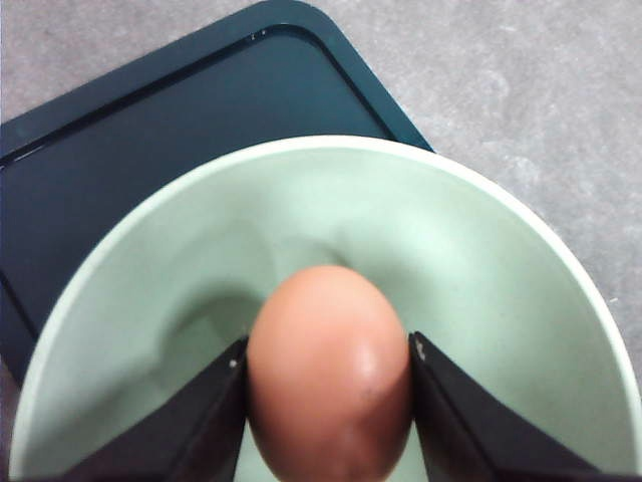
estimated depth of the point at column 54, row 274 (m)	0.157
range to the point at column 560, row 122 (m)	0.202
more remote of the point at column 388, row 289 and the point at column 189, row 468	point at column 388, row 289
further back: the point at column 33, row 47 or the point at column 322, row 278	point at column 33, row 47
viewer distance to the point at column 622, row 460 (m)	0.105
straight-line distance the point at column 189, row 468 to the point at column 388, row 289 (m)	0.089
